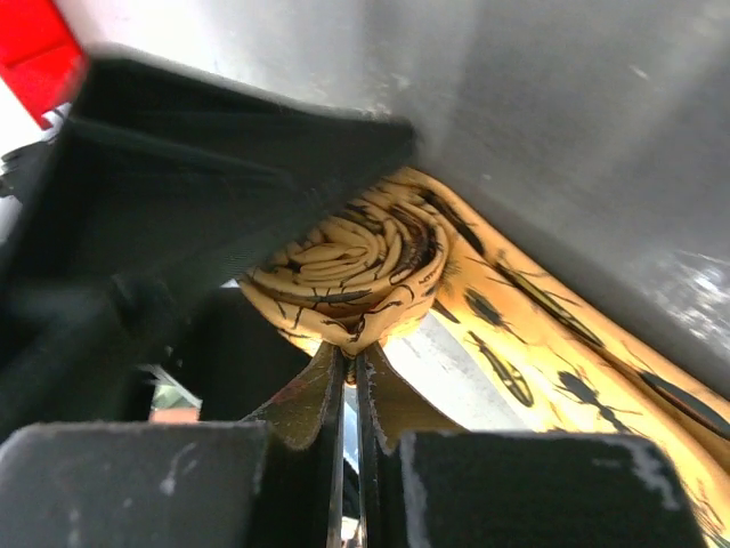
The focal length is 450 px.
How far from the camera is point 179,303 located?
0.090m

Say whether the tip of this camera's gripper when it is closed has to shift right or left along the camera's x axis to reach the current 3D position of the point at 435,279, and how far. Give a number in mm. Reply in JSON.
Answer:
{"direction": "right", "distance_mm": 24}

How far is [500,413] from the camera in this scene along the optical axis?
18.9 centimetres

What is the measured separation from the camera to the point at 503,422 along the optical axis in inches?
7.59

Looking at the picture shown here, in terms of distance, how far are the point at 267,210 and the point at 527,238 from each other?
0.212 ft

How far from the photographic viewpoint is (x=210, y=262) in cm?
9.0

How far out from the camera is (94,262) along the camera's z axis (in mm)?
90

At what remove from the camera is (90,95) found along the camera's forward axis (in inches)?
3.87

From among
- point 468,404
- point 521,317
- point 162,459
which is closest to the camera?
point 162,459

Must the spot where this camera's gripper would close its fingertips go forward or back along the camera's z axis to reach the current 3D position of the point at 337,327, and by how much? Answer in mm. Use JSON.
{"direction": "back", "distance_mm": 24}

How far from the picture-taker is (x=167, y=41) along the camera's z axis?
23.4 cm

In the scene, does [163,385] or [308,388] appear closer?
[308,388]

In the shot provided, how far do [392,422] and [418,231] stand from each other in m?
0.070

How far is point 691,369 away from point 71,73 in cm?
55.7

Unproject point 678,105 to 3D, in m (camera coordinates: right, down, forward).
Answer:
(0.049, -0.027, 0.069)

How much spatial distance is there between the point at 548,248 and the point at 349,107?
0.075 meters

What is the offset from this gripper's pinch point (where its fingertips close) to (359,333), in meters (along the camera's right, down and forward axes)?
(0.002, -0.005, -0.025)

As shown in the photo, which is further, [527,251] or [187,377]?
[187,377]

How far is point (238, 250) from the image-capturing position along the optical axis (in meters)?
0.094

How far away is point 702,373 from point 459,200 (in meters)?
0.069

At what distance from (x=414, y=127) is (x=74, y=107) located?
80 mm

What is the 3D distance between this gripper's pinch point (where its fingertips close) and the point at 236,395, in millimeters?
59

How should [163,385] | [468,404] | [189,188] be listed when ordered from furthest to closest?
[468,404] → [163,385] → [189,188]

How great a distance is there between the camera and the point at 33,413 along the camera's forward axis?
68 millimetres

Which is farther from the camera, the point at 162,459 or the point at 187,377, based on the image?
the point at 187,377

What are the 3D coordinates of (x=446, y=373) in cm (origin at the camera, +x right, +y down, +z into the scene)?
(3.8, 4.5, 21.0)

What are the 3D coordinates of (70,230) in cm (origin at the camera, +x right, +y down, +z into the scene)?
(-6.1, -1.0, 9.1)
